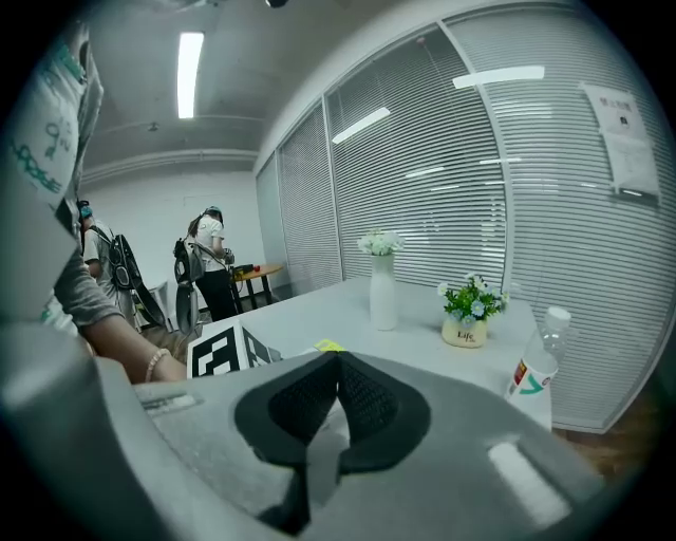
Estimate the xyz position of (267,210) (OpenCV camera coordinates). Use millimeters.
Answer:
(-1269, -1004, 2525)

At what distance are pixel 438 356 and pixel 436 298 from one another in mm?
397

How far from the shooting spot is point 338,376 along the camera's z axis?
0.323 ft

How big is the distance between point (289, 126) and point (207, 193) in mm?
2121

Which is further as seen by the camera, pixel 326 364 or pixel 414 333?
pixel 414 333

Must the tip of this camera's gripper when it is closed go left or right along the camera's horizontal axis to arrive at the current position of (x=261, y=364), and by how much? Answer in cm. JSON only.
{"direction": "left", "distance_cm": 6.9}

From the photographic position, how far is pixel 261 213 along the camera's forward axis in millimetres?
2826

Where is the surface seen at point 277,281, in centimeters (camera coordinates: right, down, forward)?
(-115.6, 23.3, 276.2)

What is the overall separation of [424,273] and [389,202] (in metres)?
0.482

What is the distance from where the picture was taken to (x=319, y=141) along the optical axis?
4.130 feet

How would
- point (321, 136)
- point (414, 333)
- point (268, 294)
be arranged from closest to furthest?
point (414, 333) → point (321, 136) → point (268, 294)

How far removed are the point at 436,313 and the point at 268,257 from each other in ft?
9.728

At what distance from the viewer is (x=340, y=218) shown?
4.190 ft

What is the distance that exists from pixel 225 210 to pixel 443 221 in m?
3.460

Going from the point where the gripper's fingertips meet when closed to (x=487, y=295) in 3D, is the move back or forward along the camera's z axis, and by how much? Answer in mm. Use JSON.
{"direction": "forward", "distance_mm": 194}

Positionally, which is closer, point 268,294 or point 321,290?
point 321,290

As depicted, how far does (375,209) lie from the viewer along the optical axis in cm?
101.7

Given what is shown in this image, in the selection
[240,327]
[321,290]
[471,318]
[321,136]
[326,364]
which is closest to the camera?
[326,364]

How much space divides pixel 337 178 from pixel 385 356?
1.284 meters

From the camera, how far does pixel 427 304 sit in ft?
2.034

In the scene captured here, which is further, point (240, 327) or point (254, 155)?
point (254, 155)

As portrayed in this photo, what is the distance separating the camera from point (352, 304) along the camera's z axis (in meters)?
0.701

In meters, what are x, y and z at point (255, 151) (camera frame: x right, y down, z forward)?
(-1.672, -2.280, 2.461)

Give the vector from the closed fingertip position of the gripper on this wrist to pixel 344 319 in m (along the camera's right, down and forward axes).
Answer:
(0.021, 0.137, 0.471)

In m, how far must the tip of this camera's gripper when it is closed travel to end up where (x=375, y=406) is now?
0.052

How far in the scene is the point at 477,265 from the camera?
63.4cm

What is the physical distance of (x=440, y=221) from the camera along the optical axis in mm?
733
